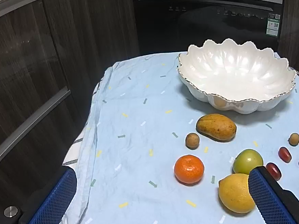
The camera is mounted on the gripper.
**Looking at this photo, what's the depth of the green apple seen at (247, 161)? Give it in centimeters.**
28.6 cm

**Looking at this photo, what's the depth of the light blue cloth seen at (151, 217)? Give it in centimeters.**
27.1 cm

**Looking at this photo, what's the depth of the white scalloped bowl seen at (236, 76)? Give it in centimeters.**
52.8 cm

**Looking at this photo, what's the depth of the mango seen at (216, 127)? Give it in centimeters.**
36.4 cm

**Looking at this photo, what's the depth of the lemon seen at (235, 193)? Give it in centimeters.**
24.6 cm

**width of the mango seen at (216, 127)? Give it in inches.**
1.9 in

